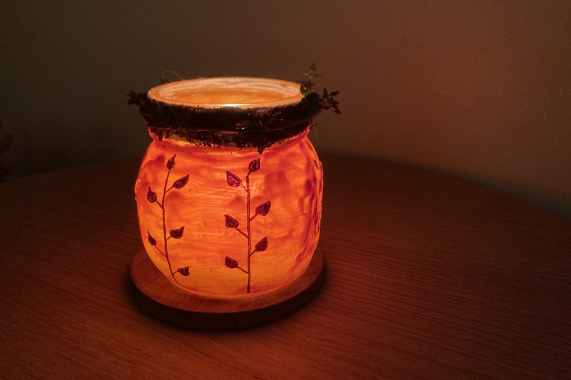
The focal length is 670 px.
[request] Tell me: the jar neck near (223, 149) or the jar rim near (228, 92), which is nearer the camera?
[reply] jar neck
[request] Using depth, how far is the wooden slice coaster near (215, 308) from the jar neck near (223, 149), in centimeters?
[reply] 8.7
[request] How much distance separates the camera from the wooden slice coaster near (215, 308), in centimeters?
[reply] 34.8
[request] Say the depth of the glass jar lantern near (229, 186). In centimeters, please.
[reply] 32.2
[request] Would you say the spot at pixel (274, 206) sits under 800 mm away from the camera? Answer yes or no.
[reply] yes
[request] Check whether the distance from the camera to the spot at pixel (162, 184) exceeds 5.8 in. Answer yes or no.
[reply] yes
